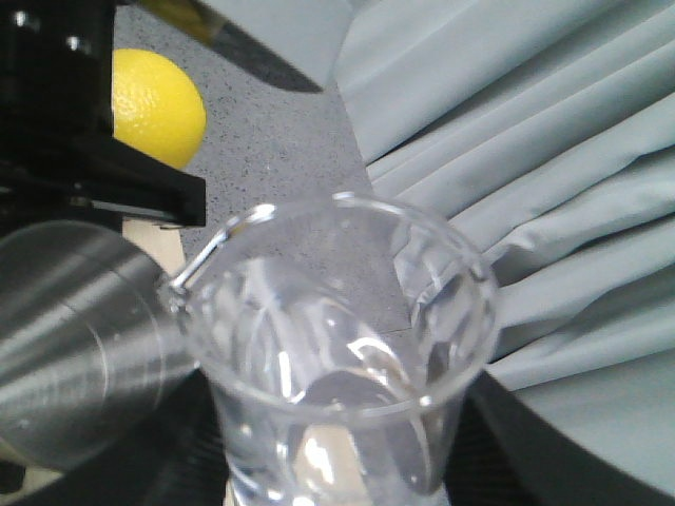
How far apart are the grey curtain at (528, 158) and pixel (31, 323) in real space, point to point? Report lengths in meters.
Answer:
0.502 metres
